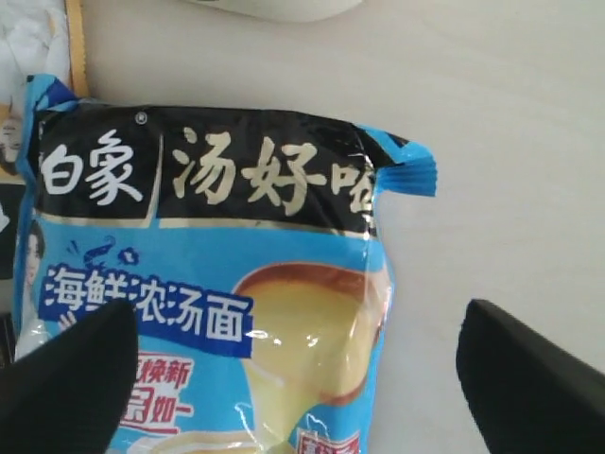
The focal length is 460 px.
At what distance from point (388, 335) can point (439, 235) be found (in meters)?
0.04

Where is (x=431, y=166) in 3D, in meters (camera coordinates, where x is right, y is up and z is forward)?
(0.045, 0.014, 0.163)

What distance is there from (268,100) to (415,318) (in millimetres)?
106

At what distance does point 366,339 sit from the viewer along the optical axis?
155mm

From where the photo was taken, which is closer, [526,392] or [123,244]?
[526,392]

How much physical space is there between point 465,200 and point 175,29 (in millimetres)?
150

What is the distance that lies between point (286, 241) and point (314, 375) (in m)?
0.04

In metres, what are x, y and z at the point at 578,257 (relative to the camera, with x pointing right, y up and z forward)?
(0.089, -0.016, 0.152)

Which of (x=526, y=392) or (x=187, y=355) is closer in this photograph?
(x=526, y=392)

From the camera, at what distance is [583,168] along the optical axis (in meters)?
0.15

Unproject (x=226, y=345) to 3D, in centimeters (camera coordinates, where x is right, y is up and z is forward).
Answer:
(-2.5, -4.7, 15.8)

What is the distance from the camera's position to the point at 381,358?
0.590 ft

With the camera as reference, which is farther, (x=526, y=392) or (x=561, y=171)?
(x=561, y=171)

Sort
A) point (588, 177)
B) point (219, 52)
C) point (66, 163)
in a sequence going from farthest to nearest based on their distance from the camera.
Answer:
point (219, 52) → point (66, 163) → point (588, 177)

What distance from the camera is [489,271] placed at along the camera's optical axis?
16.3cm

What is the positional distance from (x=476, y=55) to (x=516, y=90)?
18mm

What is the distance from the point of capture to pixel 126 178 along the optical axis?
0.17 meters

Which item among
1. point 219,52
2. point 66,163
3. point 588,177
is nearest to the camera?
point 588,177

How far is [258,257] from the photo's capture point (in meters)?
0.16

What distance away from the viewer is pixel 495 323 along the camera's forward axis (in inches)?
4.06

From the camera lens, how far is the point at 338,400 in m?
0.15

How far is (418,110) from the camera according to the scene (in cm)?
17.2

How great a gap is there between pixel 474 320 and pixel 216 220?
8.9 centimetres
